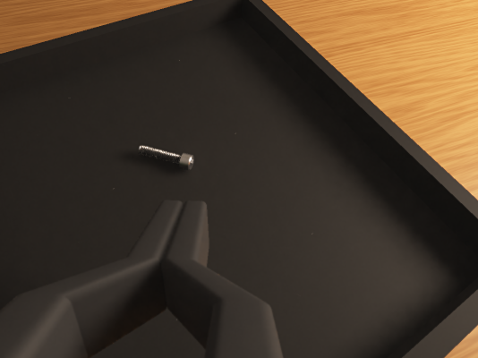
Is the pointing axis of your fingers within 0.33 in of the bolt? no
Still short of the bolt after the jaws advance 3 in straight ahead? no
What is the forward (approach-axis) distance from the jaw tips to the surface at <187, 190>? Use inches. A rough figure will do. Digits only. 2
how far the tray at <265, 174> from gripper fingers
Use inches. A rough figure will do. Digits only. 3
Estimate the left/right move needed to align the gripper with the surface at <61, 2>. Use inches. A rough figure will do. 5 left
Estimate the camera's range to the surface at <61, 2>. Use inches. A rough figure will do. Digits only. 10
